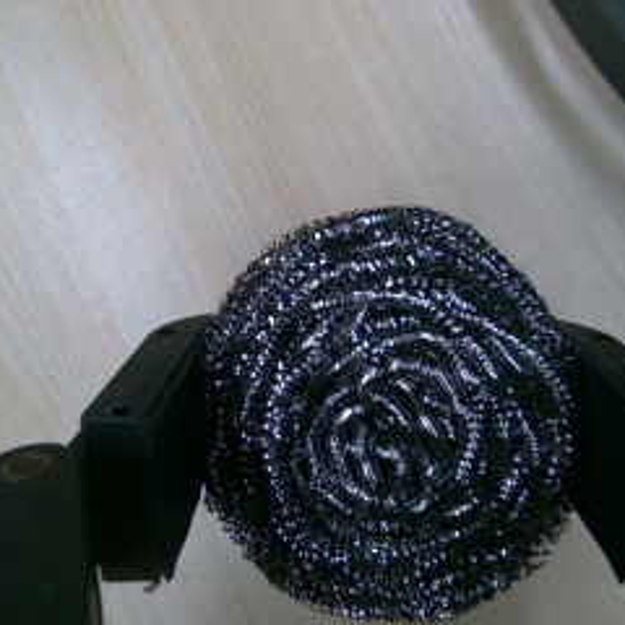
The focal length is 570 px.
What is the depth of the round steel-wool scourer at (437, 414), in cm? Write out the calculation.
Actual size: about 4.5 cm
Endpoints: (212, 414), (574, 414)
Apparent size = 574 - 212 = 362 px
Depth = focal length * actual size / apparent size = 570 * 4.5 / 362 = 7.1 cm
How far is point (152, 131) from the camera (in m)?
0.138
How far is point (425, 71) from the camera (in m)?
0.135
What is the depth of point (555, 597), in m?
0.131
